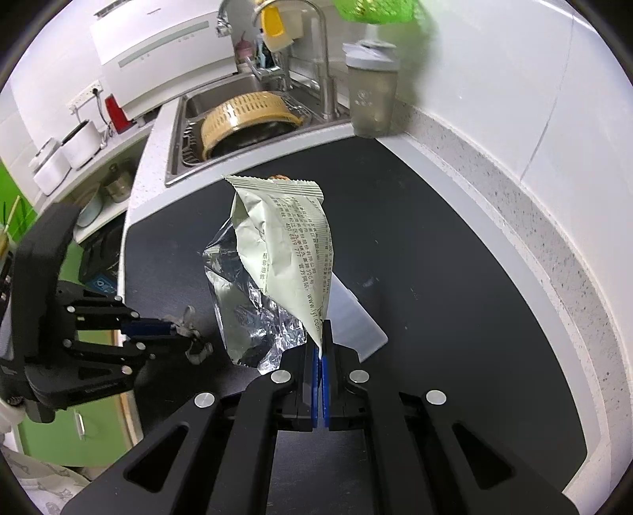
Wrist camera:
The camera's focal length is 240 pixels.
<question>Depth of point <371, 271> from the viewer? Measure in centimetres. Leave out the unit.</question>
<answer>24.5</answer>
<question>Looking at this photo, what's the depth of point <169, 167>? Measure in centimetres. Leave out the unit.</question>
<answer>38.8</answer>
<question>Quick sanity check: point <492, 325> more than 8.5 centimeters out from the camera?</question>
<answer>yes</answer>
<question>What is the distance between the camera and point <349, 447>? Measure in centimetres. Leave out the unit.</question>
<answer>16.1</answer>
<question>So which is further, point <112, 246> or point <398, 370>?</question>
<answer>point <112, 246></answer>
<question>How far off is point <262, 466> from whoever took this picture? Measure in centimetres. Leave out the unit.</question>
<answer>4.3</answer>
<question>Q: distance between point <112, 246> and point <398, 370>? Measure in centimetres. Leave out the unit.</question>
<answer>141.2</answer>
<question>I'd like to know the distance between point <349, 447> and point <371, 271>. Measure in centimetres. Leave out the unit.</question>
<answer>17.0</answer>
